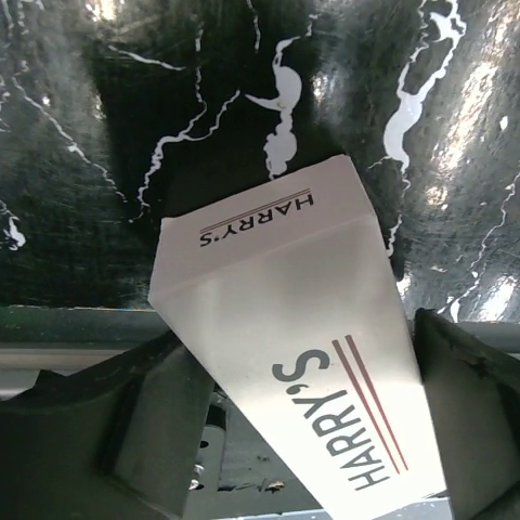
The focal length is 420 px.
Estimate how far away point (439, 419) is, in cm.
12.4
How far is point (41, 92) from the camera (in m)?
0.096
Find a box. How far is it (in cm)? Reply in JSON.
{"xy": [274, 286], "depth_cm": 9.9}
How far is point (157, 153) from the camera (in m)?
0.109
